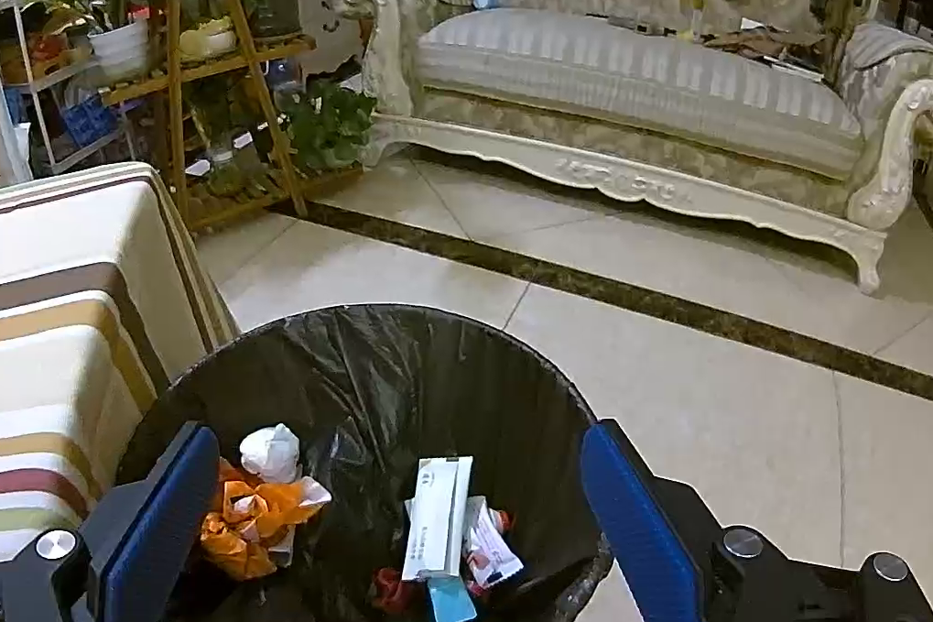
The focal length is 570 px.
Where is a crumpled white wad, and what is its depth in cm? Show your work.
Pixel: (270, 452)
Endpoints: (240, 455), (300, 452)
Span in pixels = √((300 − 240)² + (455 − 452)²) = 60 px
True span ≈ 3.9 cm
Distance = focal length × true span ÷ span in pixels = 570 × 3.9 ÷ 60 = 37.0 cm
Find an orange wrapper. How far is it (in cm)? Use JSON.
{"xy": [253, 517], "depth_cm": 28.1}
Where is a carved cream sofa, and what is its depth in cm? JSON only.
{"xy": [629, 84], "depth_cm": 126.4}
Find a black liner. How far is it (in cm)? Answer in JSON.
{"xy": [383, 370], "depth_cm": 37.8}
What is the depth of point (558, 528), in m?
0.298
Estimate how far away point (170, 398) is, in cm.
33.1
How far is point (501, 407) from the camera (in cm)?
35.9
